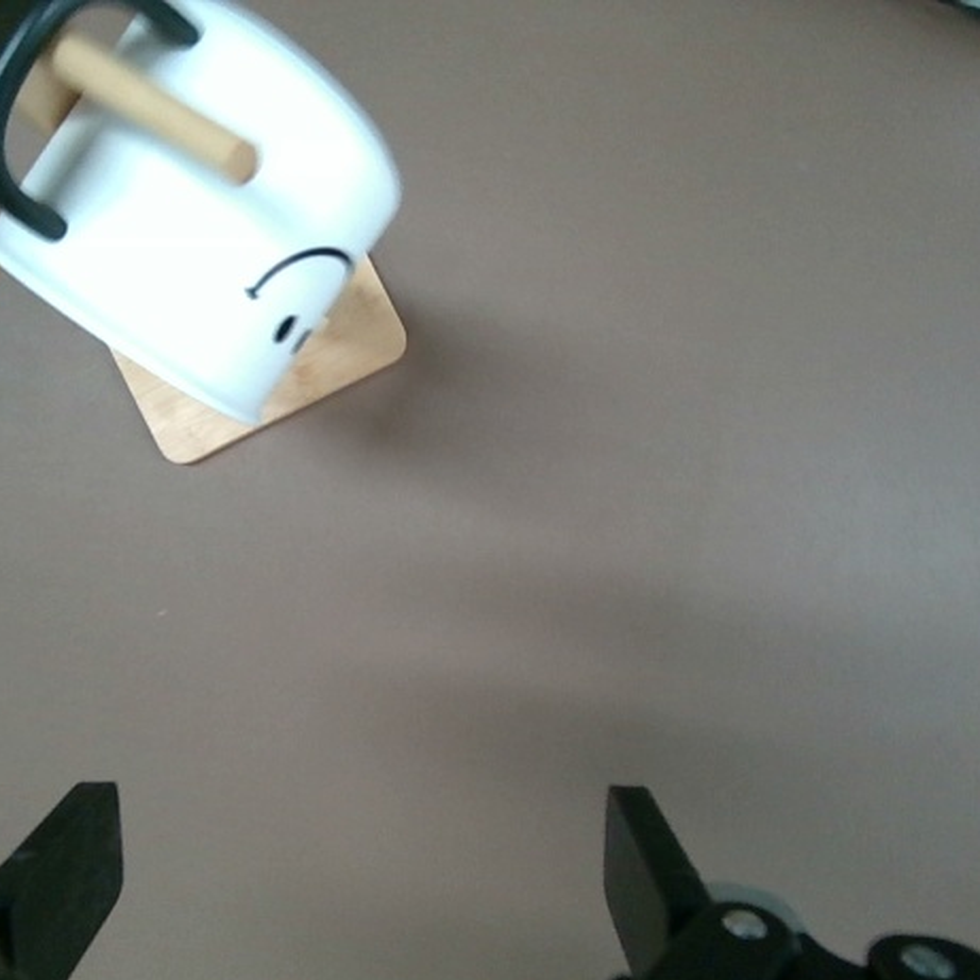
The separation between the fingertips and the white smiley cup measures 0.14 m.
